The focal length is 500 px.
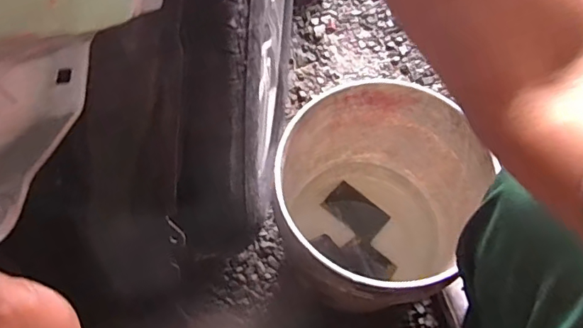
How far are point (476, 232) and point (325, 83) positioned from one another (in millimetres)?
616

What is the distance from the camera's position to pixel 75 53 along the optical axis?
0.913 feet

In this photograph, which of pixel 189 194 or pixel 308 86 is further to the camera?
pixel 308 86

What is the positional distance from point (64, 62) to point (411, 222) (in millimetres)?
716

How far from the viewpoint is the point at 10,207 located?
307mm

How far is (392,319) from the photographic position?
87.4 centimetres

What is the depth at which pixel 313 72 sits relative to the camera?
3.546 ft

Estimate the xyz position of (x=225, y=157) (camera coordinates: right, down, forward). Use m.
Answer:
(-0.066, -0.006, 0.502)

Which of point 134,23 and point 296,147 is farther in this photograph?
point 296,147

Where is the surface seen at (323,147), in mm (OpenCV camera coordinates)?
(51, -27, 810)

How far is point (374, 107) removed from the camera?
0.758m

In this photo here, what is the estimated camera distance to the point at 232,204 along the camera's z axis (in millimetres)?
547

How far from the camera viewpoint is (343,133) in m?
0.811

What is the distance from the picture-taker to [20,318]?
23.6cm

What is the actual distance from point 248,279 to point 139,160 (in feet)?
1.845

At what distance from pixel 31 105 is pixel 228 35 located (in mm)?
213

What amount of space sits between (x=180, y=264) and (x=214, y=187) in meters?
0.085

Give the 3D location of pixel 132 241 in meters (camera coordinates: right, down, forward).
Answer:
(-0.137, 0.067, 0.436)

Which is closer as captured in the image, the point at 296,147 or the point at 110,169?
the point at 110,169

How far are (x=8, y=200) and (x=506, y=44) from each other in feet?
0.995

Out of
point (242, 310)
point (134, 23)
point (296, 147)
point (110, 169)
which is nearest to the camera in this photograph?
point (134, 23)

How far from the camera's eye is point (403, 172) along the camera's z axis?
88.6cm

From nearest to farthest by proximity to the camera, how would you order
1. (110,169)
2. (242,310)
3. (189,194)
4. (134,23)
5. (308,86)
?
(134,23)
(110,169)
(189,194)
(242,310)
(308,86)
